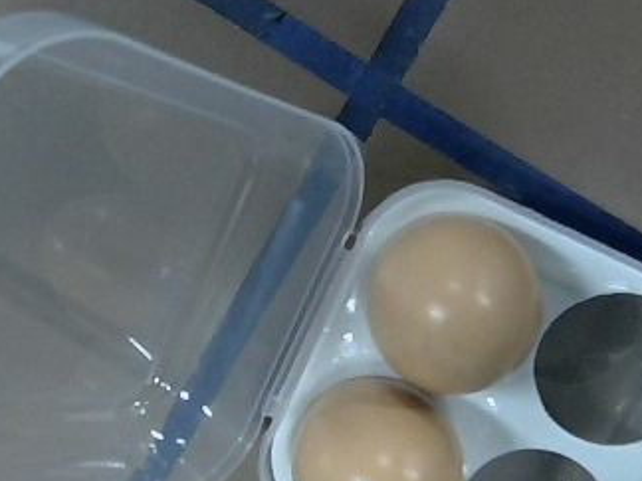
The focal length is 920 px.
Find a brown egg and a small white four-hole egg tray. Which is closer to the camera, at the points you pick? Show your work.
Brown egg: pixel (375, 458), depth ≈ 21.5 cm
Small white four-hole egg tray: pixel (504, 418), depth ≈ 23.8 cm
Comparison: 21.5 < 23.8
Closer to the camera: brown egg
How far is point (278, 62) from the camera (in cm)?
24.9
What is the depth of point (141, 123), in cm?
25.3
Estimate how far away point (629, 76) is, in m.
0.246
